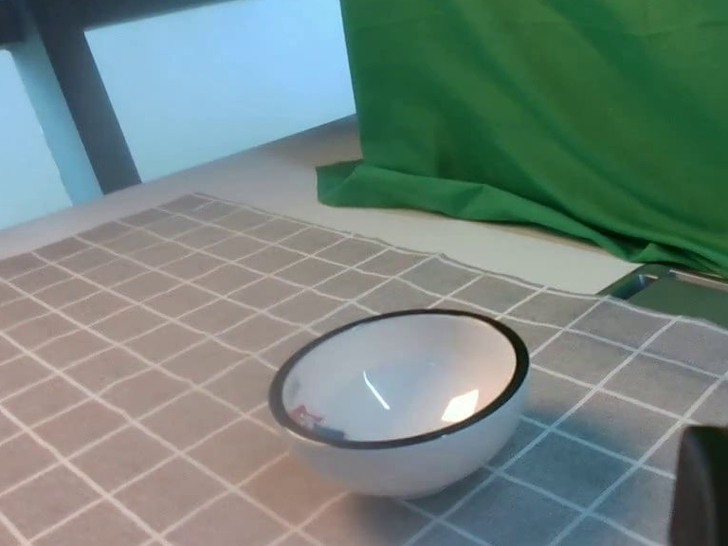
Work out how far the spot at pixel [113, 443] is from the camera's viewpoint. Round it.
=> 18 inches or so.
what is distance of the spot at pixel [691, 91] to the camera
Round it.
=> Approximately 19 inches.
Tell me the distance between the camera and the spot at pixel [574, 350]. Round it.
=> Roughly 18 inches from the viewpoint.
